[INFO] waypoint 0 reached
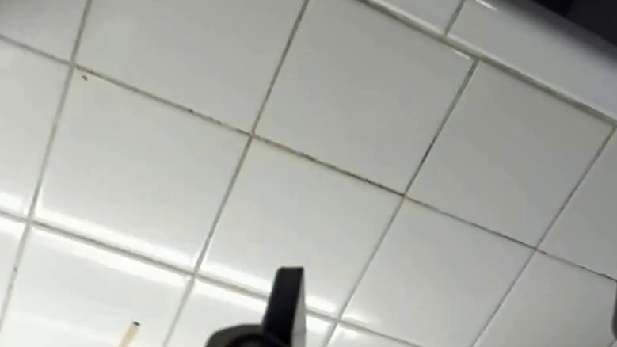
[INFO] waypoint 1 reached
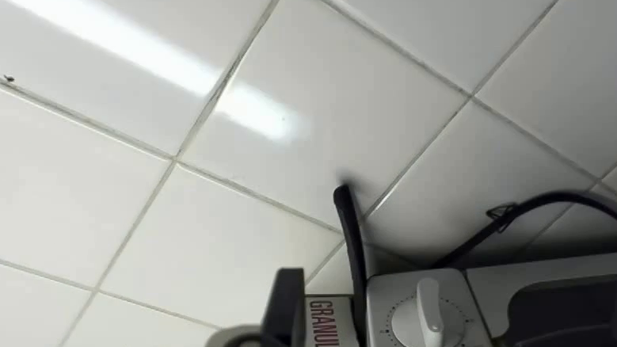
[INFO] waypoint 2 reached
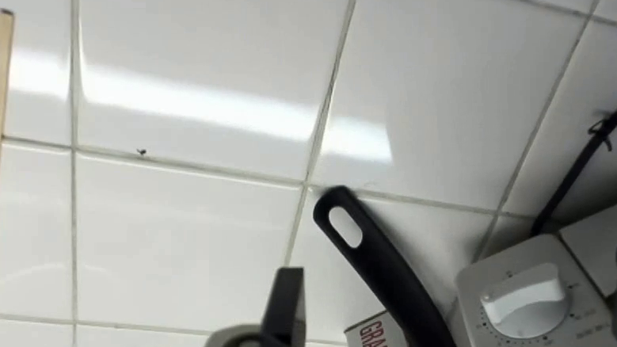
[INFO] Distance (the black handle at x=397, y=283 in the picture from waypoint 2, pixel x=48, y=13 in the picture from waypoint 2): 22.0 centimetres
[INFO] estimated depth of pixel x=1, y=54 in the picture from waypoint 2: 26.8 centimetres
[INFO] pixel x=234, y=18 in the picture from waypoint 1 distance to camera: 27.5 centimetres
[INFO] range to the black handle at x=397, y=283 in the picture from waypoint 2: 33.3 centimetres
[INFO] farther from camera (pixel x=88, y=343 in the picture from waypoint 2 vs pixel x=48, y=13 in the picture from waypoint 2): pixel x=88, y=343 in the picture from waypoint 2
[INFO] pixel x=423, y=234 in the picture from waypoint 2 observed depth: 33.2 centimetres
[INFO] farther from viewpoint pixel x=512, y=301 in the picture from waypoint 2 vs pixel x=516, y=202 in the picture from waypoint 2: pixel x=516, y=202 in the picture from waypoint 2
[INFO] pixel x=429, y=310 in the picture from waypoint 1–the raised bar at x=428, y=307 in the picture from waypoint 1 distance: 0.2 centimetres
